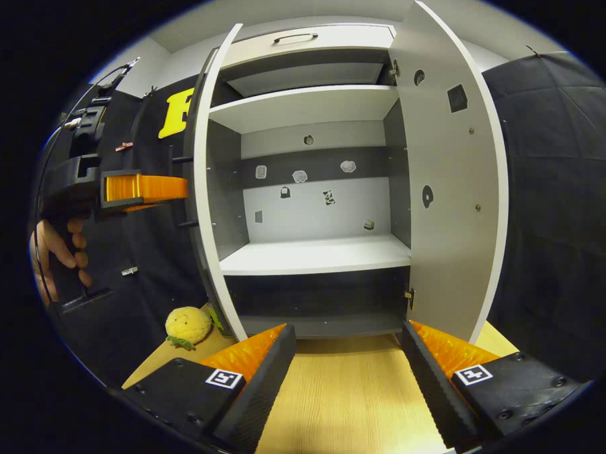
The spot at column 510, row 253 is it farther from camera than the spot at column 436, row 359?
yes
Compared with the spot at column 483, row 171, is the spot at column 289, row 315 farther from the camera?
yes
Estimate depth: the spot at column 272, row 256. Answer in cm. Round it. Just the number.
54
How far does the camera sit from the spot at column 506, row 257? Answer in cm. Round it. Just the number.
62
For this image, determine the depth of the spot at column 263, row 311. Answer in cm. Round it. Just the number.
58
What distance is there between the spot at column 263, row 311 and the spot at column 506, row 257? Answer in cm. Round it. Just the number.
103
